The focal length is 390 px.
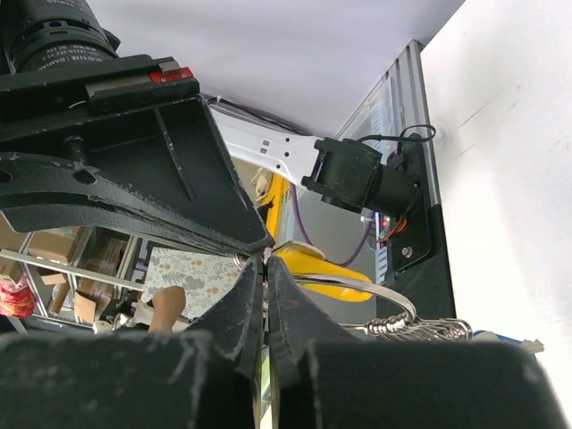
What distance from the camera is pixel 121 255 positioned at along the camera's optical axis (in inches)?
108.52

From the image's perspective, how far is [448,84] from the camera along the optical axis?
53.1cm

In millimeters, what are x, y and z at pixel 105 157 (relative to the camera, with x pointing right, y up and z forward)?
(-82, 26, 172)

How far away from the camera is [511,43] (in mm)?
443

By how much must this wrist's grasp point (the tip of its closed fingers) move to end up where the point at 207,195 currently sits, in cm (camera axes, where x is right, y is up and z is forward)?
(-2.9, 2.8, 2.8)

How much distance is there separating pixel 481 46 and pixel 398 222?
0.801 feet

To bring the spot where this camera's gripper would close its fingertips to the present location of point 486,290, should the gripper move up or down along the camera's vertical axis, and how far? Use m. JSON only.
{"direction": "down", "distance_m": 0.052}

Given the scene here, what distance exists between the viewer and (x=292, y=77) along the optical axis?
75.8 centimetres

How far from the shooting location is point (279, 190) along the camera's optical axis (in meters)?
2.768

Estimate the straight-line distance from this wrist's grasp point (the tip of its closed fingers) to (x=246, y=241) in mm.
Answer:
24

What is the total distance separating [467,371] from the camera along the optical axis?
0.104 ft

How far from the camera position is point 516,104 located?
40.9cm

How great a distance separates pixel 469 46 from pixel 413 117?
0.116 meters

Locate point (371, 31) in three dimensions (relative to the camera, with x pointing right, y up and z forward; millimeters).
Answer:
(144, 311, 662)

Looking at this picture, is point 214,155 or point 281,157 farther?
point 281,157

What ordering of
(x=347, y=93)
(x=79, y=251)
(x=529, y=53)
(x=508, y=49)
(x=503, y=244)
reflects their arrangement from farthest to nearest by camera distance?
1. (x=79, y=251)
2. (x=347, y=93)
3. (x=508, y=49)
4. (x=529, y=53)
5. (x=503, y=244)

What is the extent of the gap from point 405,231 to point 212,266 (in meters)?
2.292

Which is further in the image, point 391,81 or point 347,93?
point 347,93

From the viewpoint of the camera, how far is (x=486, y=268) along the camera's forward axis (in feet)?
1.240

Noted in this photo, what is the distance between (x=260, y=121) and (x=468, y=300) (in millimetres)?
596

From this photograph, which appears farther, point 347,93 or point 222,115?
point 347,93

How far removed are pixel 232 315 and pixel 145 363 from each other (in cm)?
5.6

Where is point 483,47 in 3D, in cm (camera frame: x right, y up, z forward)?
(24.4, 20.6, 48.6)

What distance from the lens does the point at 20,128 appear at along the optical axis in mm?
156

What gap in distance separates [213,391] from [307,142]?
0.469 meters

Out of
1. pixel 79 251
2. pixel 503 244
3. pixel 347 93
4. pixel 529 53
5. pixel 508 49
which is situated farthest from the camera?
pixel 79 251

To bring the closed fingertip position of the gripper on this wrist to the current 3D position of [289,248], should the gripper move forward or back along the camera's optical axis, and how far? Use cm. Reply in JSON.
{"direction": "forward", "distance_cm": 2.4}
